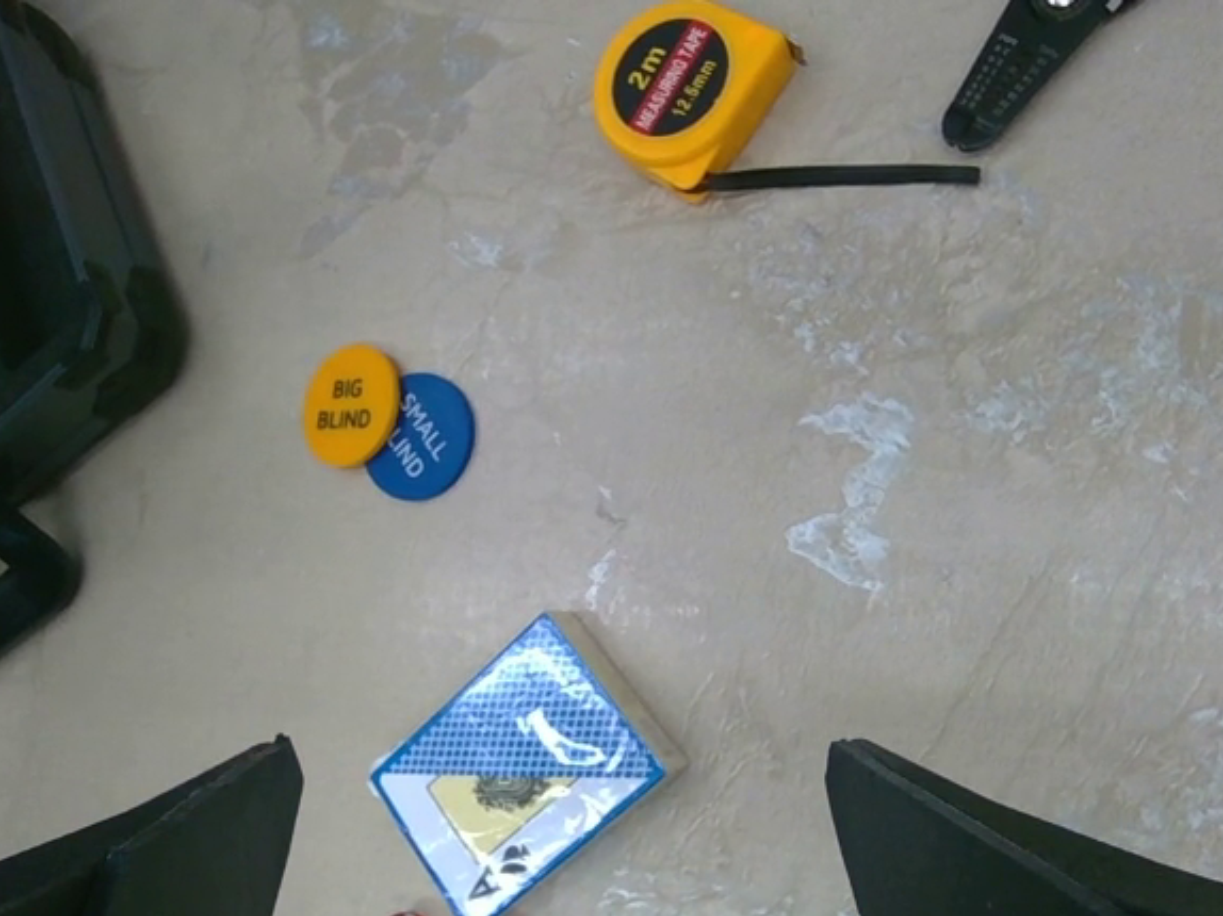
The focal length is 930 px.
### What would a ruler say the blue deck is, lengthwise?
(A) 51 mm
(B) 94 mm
B

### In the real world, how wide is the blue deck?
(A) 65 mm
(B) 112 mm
A

